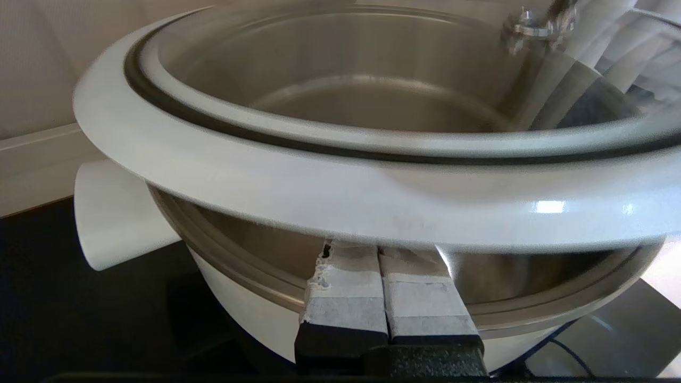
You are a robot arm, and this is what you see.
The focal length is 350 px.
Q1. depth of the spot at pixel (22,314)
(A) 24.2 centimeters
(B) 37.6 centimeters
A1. (A)

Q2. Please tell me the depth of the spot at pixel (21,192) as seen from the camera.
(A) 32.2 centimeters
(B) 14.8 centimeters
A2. (A)

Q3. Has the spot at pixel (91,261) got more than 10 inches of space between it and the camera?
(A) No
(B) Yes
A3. (A)

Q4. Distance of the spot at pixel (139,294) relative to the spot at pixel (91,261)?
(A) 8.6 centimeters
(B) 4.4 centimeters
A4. (A)

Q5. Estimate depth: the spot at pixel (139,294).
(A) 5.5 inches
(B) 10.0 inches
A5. (B)

